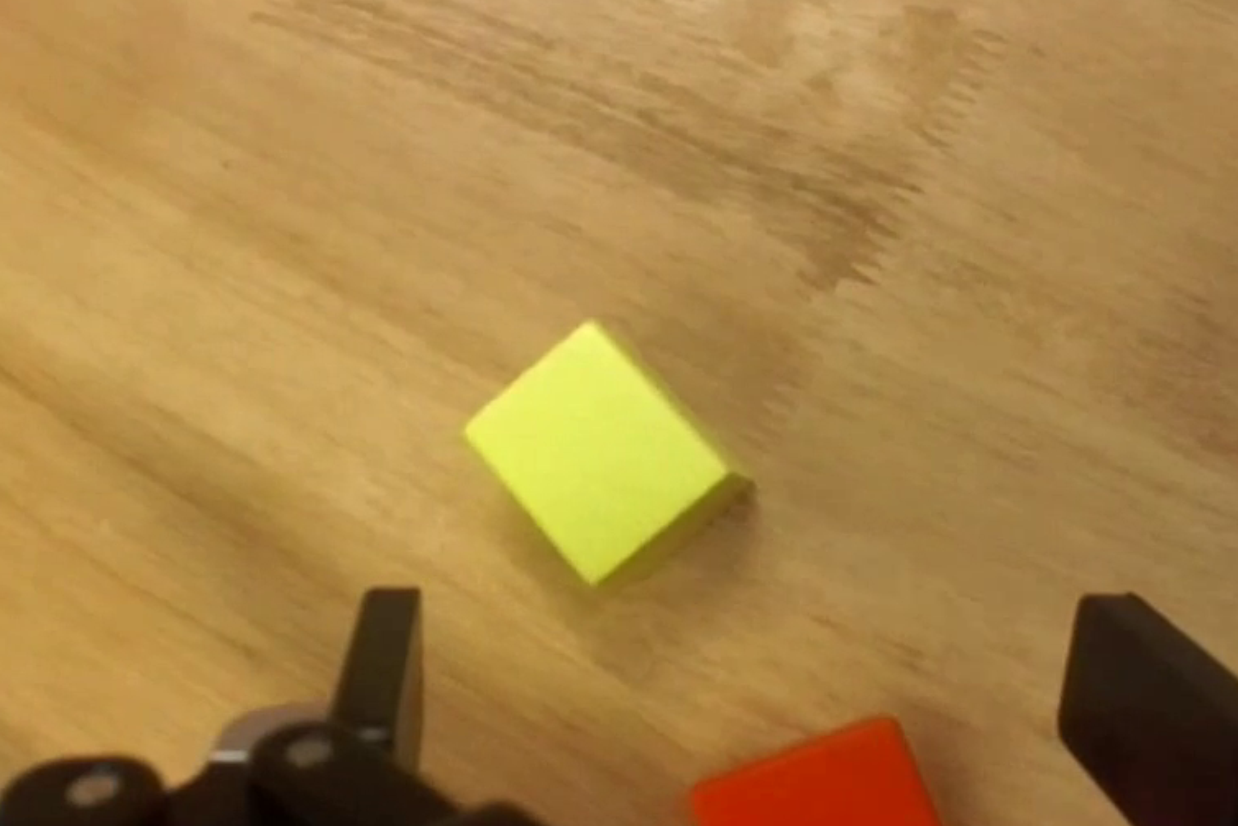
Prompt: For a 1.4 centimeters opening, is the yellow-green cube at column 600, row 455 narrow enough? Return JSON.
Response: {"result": false}

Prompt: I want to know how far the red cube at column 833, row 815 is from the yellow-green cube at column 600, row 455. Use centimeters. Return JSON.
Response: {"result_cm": 6.3}

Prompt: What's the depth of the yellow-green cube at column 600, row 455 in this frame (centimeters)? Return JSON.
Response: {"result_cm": 18.9}

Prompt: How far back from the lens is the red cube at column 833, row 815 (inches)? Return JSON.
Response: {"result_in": 6.8}

